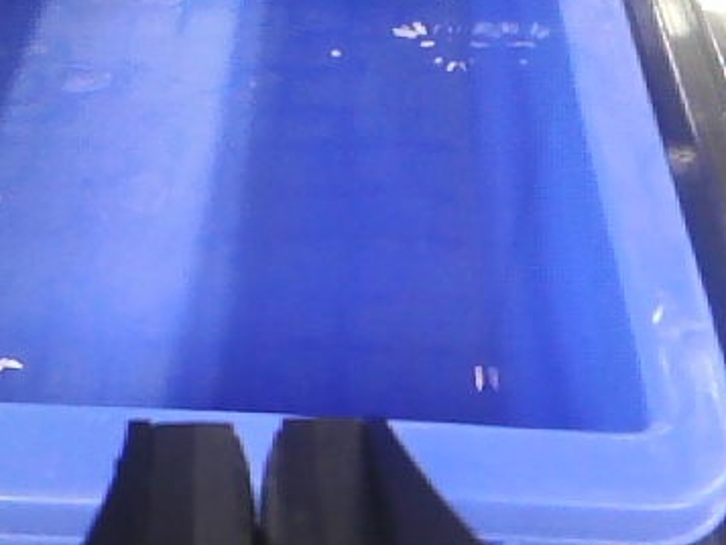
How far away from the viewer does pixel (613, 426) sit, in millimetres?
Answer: I'd say 242 millimetres.
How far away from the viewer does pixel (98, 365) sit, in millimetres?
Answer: I'd say 413 millimetres.
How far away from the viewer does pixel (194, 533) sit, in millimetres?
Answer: I'd say 90 millimetres.
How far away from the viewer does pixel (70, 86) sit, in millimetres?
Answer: I'd say 530 millimetres.
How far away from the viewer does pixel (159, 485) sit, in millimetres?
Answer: I'd say 97 millimetres.
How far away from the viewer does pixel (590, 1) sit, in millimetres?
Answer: I'd say 295 millimetres.
